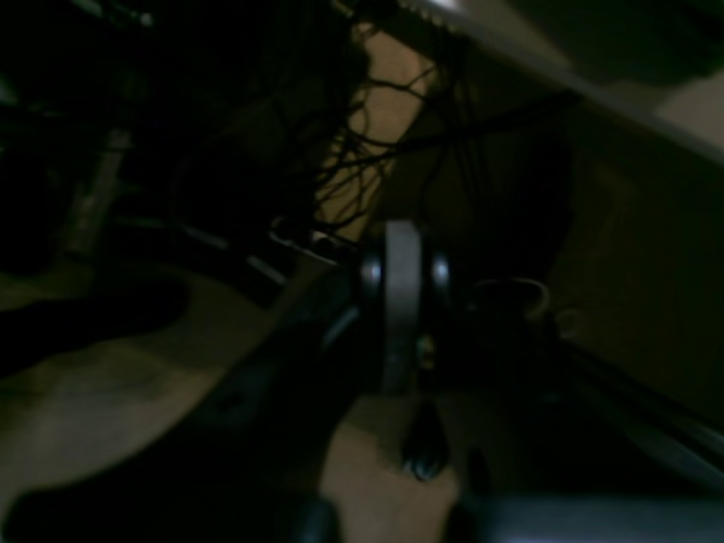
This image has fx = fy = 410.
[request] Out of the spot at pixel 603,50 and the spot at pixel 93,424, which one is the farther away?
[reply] spot at pixel 93,424
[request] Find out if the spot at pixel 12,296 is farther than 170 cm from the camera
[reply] no
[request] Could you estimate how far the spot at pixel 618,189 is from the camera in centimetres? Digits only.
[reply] 79.6
